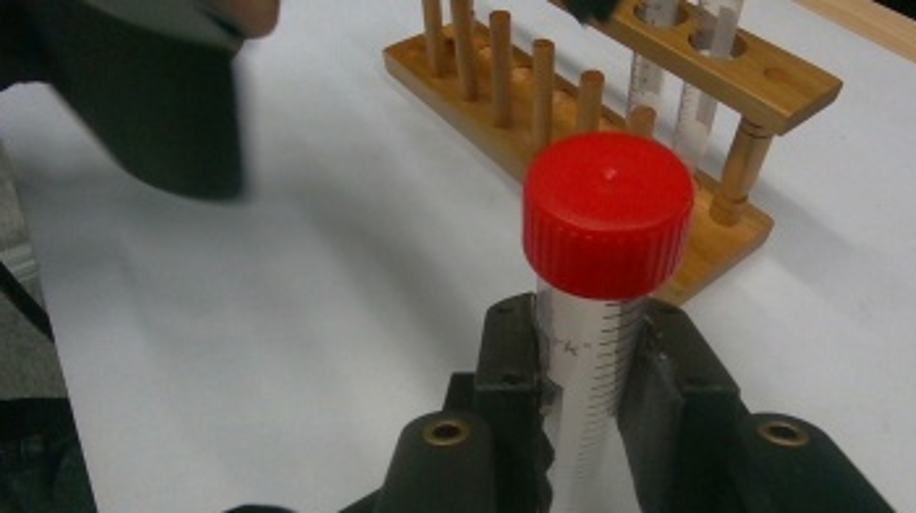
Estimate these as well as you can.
Operator: The red cap width (m)?
Robot: Around 0.016 m
